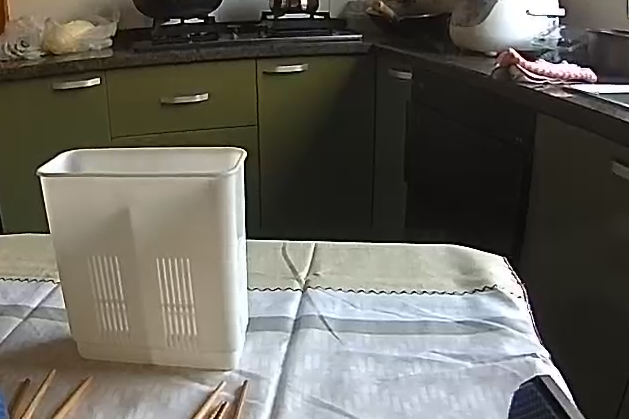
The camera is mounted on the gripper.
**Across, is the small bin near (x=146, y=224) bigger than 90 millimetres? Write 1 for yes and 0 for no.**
1

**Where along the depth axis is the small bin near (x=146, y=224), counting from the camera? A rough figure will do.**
That's 16 inches.

